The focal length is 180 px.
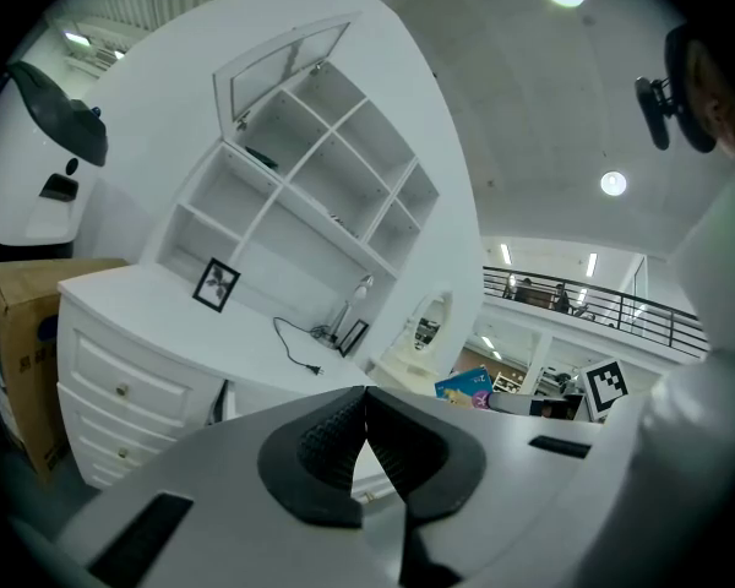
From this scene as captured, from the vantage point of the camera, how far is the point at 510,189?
339.9 centimetres

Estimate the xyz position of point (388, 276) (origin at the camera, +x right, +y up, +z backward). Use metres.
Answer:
(0.118, 0.098, -1.008)

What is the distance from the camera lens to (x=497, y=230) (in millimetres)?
4025

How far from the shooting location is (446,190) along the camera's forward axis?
54.40 inches

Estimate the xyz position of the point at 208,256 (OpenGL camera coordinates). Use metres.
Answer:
(-0.685, 0.163, -0.644)

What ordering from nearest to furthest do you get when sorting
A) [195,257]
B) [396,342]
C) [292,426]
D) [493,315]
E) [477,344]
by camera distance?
[292,426] → [195,257] → [396,342] → [493,315] → [477,344]

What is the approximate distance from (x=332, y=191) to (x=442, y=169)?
1034 mm

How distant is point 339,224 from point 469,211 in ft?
5.211

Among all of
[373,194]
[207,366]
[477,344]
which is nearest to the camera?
[207,366]

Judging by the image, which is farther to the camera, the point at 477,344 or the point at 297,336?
the point at 477,344

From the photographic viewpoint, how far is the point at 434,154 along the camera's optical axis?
122.2 cm

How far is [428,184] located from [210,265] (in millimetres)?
1157

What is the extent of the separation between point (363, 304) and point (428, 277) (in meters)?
0.682

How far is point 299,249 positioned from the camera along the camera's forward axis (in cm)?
88.2

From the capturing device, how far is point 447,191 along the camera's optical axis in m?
1.396

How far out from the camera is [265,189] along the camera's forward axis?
64.0cm

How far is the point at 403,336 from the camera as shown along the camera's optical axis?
56.43 inches

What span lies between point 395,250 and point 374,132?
67.9 centimetres

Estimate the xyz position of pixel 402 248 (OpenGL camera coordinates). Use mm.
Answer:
(201, 264, -1035)

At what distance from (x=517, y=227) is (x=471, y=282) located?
3377 millimetres

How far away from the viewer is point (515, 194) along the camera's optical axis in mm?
3474

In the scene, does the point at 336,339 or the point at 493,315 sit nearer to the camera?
the point at 336,339

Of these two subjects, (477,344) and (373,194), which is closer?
(373,194)
